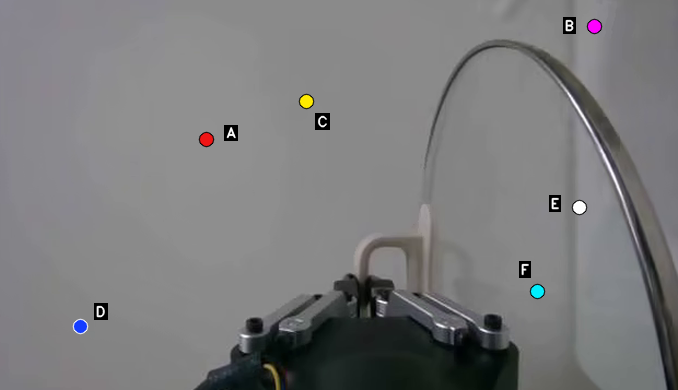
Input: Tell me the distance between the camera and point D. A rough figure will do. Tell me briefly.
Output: 594 millimeters.
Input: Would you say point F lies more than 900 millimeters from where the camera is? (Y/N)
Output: N
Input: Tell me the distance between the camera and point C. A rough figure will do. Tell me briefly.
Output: Depth: 536 millimeters.
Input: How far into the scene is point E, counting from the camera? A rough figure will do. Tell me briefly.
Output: 493 millimeters.
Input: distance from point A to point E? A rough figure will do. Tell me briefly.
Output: Looks like 552 millimeters.
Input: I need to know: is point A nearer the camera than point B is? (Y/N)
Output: N
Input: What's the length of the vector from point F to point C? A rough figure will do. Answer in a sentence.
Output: The distance is about 445 millimeters.
